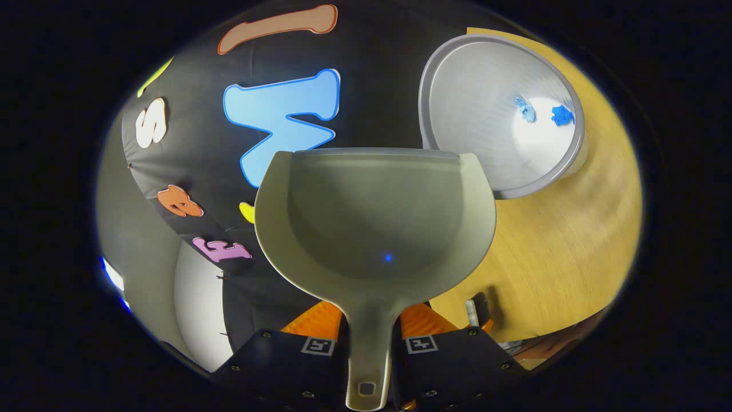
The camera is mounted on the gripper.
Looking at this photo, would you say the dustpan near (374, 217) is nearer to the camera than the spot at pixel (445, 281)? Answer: No.
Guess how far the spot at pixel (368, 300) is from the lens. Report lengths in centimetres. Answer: Around 11 centimetres.
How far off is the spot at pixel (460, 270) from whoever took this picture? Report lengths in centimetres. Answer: That's 11 centimetres.
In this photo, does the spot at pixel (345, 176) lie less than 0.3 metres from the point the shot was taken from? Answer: Yes.
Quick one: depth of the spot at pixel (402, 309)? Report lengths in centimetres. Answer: Approximately 10 centimetres.
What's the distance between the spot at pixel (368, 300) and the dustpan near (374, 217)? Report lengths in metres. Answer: Around 0.08 metres, point to point.
